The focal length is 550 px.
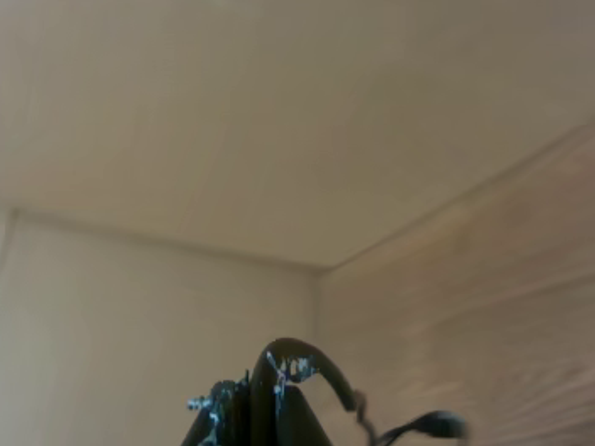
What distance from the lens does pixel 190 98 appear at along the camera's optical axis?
0.62 meters

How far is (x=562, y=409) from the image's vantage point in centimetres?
59.3

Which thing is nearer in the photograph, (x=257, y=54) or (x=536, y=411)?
(x=257, y=54)

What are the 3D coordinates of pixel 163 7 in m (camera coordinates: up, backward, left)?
(0.194, -0.483, 0.121)

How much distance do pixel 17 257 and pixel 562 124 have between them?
923 mm

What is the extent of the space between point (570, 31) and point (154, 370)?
88.1 centimetres

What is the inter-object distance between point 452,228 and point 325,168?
21.9 centimetres

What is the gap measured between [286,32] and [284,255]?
66.1 cm

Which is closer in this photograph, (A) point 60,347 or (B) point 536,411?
(B) point 536,411

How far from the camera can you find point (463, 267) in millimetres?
781

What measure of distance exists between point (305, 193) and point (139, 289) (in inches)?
17.56

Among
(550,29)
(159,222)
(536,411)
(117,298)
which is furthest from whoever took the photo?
(117,298)

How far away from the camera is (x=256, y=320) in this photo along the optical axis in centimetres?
115.6

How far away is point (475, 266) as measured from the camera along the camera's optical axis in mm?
758

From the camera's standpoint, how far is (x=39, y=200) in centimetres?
93.5

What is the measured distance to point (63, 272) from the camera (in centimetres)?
103.0

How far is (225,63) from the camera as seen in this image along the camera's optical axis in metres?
0.55

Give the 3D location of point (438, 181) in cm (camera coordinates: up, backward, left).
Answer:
(5.7, -76.3, -19.3)

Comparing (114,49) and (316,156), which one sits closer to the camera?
(114,49)

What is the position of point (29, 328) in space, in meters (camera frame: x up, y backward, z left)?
(-0.193, -0.981, 0.490)

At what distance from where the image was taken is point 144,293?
3.543ft

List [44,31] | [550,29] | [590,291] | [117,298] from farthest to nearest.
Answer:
[117,298]
[590,291]
[44,31]
[550,29]

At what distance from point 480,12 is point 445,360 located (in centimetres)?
49.1
